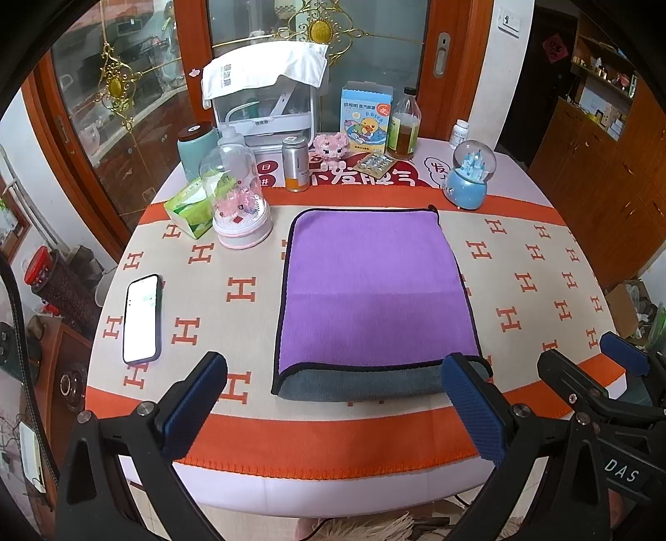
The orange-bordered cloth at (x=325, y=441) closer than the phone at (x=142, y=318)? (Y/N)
Y
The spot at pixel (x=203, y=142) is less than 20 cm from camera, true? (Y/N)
N
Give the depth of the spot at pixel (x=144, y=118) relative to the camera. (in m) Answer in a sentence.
Looking through the camera, the spot at pixel (x=144, y=118) is about 0.754 m away.
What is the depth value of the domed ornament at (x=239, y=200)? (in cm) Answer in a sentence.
In this image, the depth of the domed ornament at (x=239, y=200) is roughly 37.8 cm.
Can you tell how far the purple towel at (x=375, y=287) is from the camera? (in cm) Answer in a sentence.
Seen from the camera, the purple towel at (x=375, y=287) lies at a depth of 38.2 cm.
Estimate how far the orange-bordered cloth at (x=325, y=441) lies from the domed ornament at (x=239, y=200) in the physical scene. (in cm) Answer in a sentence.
In the real scene, the domed ornament at (x=239, y=200) and the orange-bordered cloth at (x=325, y=441) are separated by 36.9 cm, point to point.
